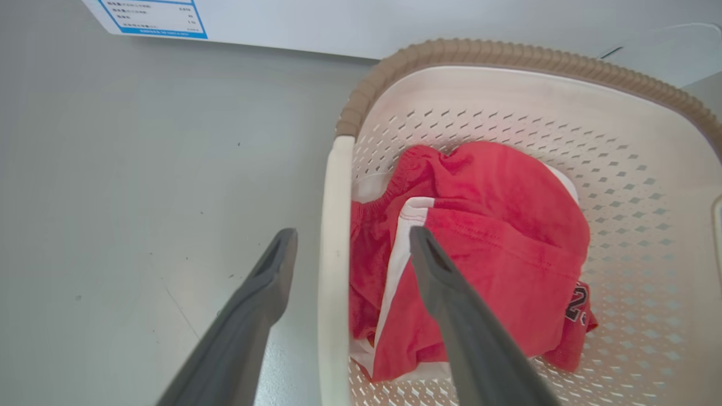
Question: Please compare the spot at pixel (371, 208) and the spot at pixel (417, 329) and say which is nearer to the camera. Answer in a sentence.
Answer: The nearer one is the spot at pixel (417, 329).

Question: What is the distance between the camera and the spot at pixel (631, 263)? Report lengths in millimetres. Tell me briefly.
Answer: Roughly 258 mm.

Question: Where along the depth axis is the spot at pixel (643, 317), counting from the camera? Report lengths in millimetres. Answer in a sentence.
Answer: It's roughly 246 mm from the lens.

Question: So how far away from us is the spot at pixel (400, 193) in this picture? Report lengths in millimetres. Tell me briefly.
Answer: Close to 248 mm.

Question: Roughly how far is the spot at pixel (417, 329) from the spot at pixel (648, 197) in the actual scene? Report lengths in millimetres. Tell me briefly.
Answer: Close to 228 mm.

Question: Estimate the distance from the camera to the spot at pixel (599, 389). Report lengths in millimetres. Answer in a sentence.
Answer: I'd say 236 mm.

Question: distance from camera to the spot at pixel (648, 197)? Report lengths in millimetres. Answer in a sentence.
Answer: The spot at pixel (648, 197) sits about 235 mm away.

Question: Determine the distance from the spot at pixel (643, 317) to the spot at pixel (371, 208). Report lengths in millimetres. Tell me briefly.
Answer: Straight line: 262 mm.

